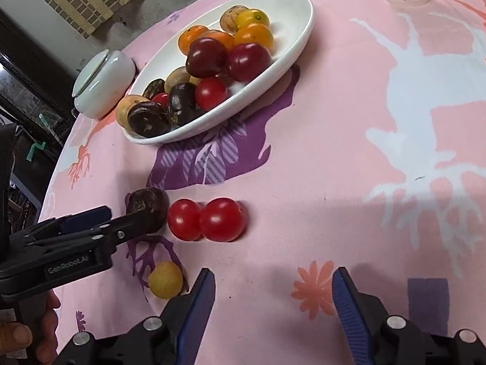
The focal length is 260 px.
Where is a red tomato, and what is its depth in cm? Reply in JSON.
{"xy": [184, 211], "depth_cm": 17.4}
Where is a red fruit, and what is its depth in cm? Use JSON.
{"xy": [249, 59], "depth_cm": 18.6}
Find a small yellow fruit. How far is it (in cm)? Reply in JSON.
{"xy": [165, 281], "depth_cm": 16.4}
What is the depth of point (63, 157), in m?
0.40
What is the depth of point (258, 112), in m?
0.21
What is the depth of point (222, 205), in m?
0.16
